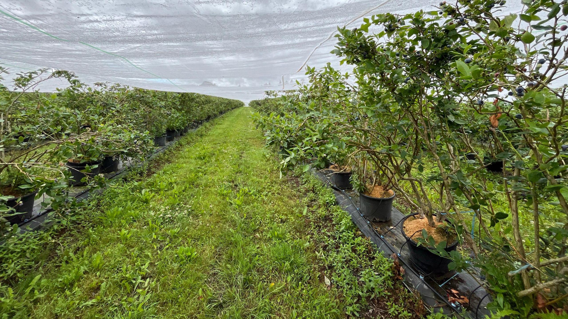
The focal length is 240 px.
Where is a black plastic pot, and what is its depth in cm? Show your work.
Location: (427, 255)
Edge pixels: (401, 228), (446, 272)
Apparent span = √((446 − 401)² + (272 − 228)²) = 63 px
Real span ≈ 40.0 cm
Depth = focal length × real span ÷ apparent span = 240 × 40.0 ÷ 63 = 152.4 cm
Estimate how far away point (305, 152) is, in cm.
135.3
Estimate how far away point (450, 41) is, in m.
1.13
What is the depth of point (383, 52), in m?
1.31
